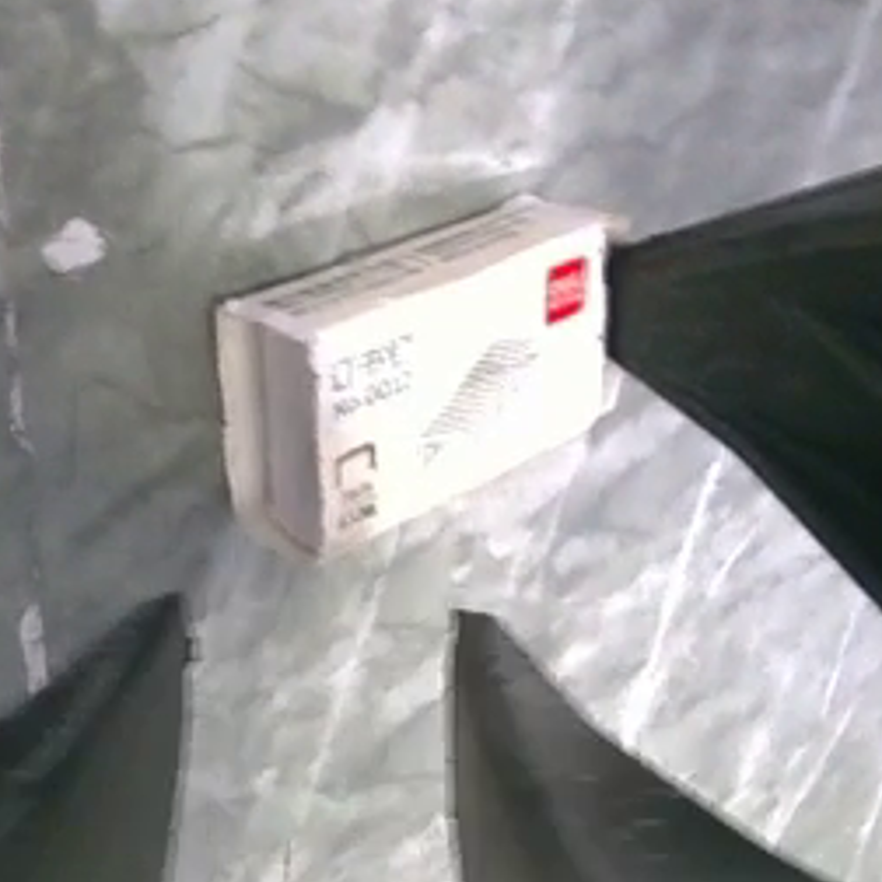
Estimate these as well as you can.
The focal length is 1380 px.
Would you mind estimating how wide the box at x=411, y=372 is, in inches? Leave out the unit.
1.3
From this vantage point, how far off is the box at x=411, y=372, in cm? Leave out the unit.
16.6
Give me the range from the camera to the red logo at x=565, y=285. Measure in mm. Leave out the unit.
181
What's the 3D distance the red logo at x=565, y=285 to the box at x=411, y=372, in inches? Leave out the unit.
1.1
